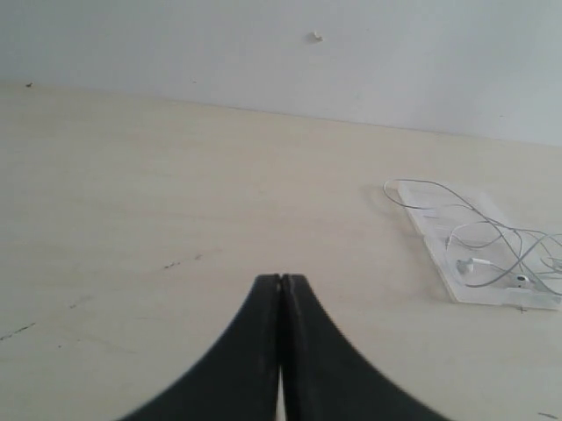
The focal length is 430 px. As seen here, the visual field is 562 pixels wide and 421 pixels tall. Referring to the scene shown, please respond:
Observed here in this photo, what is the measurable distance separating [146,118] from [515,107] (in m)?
0.579

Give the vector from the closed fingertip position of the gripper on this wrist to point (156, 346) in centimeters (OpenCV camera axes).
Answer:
(-8.7, 7.7, 18.5)

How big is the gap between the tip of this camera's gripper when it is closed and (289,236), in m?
0.310

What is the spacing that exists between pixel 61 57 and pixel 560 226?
68.9 cm

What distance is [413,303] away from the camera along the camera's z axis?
0.381 m

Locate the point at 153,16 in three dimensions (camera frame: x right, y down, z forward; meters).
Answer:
(-0.169, -0.235, 0.584)

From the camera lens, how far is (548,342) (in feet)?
1.218

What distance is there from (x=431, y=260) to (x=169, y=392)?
410 millimetres

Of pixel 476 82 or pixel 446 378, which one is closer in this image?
pixel 446 378

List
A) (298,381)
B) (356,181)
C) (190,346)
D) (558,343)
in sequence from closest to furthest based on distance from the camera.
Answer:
1. (298,381)
2. (190,346)
3. (558,343)
4. (356,181)

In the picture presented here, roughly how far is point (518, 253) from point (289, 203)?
25.2 centimetres

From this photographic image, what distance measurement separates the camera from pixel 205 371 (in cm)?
7.2

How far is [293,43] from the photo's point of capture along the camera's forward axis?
62.2cm

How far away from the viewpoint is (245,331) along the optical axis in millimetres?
85

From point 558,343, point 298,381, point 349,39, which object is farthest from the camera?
point 349,39

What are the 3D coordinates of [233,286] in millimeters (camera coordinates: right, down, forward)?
(-39, 80, 362)

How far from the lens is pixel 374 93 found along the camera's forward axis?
676mm

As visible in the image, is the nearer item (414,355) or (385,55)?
(414,355)

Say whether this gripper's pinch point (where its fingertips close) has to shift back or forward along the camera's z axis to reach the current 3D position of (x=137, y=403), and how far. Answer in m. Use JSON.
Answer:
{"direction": "forward", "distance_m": 0.151}

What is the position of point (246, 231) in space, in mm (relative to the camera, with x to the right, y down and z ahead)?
(-32, 40, 423)

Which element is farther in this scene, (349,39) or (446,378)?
(349,39)

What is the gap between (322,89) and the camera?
0.666 m

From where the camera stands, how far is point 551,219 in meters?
0.545

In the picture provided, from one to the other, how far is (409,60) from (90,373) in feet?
1.895

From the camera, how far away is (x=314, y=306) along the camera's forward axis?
0.097 m

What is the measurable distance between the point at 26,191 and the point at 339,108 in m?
0.450

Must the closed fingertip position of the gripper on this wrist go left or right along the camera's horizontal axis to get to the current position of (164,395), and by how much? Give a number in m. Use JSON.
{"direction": "left", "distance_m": 0.019}
